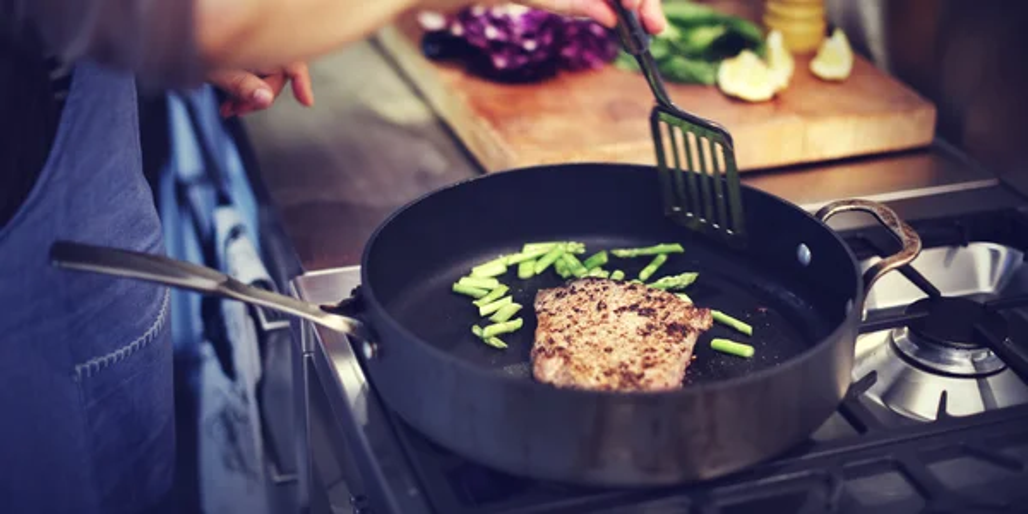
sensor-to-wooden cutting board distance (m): 1.40
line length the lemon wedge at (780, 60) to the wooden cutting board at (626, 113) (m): 0.14
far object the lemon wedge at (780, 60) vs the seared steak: lemon wedge
